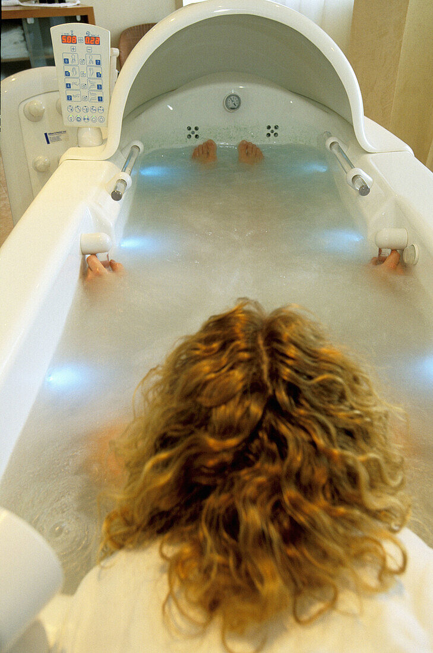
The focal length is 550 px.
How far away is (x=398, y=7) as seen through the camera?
2660 mm

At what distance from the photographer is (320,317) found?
1277 millimetres

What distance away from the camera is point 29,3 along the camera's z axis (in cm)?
338

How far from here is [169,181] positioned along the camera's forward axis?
1.96m

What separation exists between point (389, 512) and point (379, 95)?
9.51 feet

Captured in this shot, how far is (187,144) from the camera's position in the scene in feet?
7.21

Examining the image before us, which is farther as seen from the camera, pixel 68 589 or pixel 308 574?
pixel 68 589

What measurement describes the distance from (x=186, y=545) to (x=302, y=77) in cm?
199

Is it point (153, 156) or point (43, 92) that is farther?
point (153, 156)

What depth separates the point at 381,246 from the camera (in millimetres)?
1389

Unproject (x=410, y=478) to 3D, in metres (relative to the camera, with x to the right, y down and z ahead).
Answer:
(0.32, 0.25, 0.91)

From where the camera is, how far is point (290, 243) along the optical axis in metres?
1.57

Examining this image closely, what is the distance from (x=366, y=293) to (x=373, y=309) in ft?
0.23

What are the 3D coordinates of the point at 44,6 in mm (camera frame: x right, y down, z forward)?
(-1030, -1912, 3295)

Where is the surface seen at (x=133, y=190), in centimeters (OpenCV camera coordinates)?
(-27, -45, 183)

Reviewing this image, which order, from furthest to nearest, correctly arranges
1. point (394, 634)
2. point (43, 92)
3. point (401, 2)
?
point (401, 2) → point (43, 92) → point (394, 634)

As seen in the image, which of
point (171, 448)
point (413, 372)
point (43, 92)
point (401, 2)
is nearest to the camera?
point (171, 448)

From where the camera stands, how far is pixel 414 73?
105 inches

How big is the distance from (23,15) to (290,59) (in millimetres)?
2078

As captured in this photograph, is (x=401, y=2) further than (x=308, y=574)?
Yes

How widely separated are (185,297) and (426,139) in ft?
6.19

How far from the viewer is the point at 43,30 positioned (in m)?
3.51

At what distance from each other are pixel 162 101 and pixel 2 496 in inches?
69.0
